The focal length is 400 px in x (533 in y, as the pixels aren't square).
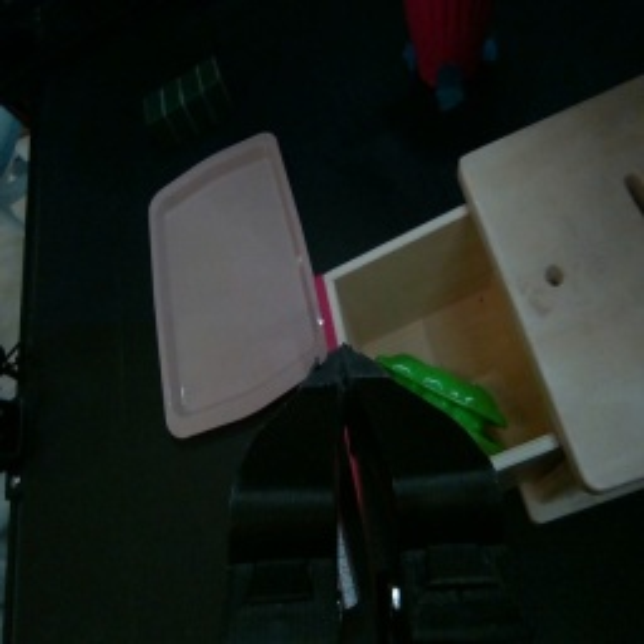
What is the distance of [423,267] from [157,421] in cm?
27.4

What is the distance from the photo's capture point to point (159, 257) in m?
0.441

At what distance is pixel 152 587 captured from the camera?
1.093 feet

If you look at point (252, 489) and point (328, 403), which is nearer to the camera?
point (252, 489)

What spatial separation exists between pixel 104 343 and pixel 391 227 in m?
0.322

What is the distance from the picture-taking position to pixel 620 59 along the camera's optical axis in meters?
0.387

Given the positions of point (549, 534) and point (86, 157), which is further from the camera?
point (86, 157)

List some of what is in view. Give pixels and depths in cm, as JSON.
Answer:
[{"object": "open tray", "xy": [426, 325], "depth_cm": 32.7}]

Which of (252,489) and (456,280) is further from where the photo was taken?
(456,280)

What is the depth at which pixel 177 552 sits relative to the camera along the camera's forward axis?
337 mm

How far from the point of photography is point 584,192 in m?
0.209

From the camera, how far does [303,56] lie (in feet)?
1.637

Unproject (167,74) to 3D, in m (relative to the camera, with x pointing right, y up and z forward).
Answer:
(-0.222, 0.261, 0.555)

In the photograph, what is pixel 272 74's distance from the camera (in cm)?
50.0

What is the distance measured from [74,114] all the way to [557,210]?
65.0cm

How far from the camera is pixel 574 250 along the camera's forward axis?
200 millimetres

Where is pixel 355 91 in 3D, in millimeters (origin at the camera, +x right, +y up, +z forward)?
(37, 198, 456)

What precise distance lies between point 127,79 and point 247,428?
0.462m
